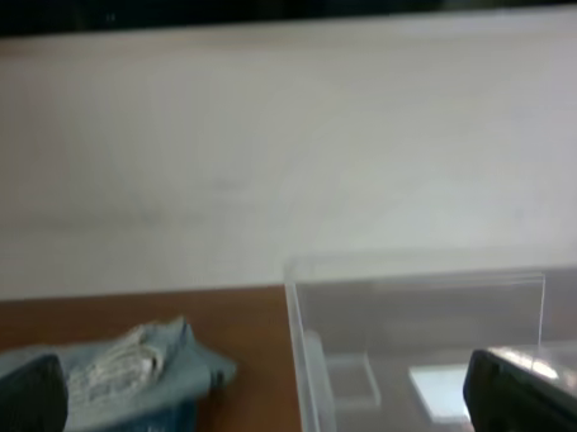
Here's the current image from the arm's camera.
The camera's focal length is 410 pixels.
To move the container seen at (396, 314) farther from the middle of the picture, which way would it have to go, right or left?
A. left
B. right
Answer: B
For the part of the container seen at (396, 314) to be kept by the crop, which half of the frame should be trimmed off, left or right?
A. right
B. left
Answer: B
